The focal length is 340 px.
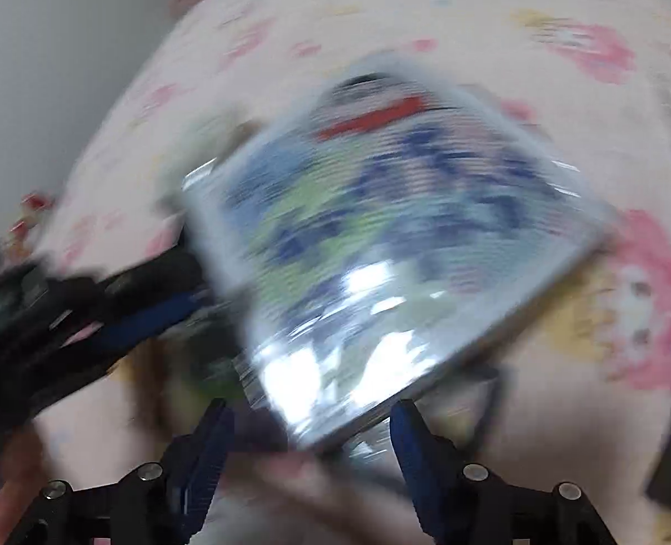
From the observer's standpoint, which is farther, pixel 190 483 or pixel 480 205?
pixel 480 205

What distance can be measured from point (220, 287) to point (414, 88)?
13.7 cm

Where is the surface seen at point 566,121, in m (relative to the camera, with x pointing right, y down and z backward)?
(0.122, -0.084, -0.138)

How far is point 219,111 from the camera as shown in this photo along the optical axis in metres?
0.256

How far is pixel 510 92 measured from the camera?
6.20 inches

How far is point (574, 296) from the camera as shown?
116 mm

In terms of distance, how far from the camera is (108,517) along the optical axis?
5.0 centimetres

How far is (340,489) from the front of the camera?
128 millimetres

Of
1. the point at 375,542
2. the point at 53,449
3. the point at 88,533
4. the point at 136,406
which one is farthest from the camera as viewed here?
the point at 53,449

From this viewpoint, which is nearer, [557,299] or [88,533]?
[88,533]

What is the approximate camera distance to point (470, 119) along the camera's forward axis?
131mm

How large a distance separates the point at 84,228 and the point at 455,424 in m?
0.393

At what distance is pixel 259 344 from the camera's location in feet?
0.471

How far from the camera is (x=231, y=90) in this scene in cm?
26.0

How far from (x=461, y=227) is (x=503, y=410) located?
0.237 ft

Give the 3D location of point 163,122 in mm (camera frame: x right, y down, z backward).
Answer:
(-175, -163, -303)

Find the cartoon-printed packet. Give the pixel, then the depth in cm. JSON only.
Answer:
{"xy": [386, 247], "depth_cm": 12.7}

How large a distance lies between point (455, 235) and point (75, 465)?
349mm
